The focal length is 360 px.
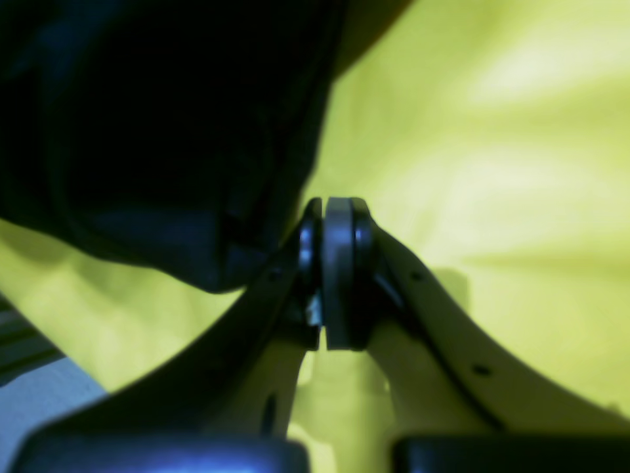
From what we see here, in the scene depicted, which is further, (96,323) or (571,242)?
(96,323)

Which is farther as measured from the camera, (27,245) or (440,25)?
(27,245)

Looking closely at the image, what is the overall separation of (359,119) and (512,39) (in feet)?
0.250

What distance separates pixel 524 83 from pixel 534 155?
0.032m

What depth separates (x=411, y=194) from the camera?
0.166 metres

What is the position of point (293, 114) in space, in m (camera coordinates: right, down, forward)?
(-0.010, -0.059, 0.177)

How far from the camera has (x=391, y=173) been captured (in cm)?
16.7

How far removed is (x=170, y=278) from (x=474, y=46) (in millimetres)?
190

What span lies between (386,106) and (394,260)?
105 mm

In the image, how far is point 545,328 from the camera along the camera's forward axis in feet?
0.512

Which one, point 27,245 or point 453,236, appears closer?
point 453,236

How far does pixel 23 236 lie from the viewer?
0.223m

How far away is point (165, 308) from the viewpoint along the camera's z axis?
205 millimetres

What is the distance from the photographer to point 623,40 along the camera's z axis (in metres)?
0.145

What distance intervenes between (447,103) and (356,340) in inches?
4.73

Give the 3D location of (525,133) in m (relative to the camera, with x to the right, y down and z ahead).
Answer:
(0.095, -0.046, 0.154)

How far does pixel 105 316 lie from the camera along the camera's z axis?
214mm

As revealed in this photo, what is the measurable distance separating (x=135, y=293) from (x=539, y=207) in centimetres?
21.2

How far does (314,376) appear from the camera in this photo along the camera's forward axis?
18.5 centimetres

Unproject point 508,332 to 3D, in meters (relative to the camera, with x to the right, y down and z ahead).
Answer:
(0.090, 0.044, 0.159)

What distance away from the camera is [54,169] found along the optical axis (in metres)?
0.202
